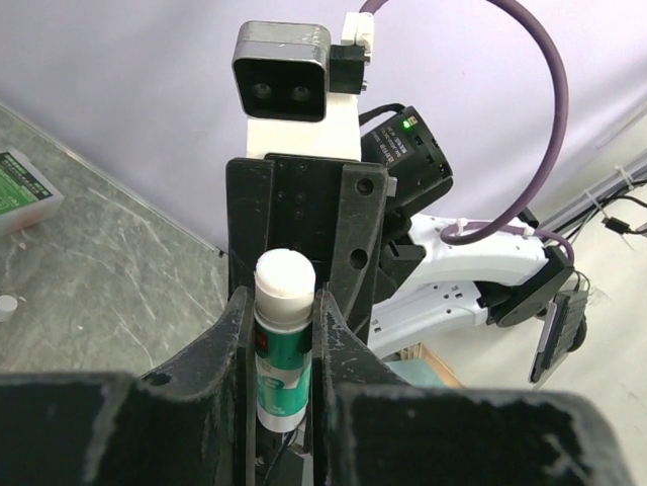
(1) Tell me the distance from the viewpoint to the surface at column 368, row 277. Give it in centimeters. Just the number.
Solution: 21.1
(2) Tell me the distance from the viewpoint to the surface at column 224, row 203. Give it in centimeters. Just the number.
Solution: 76.1
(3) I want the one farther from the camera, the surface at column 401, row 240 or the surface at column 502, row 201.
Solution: surface at column 502, row 201
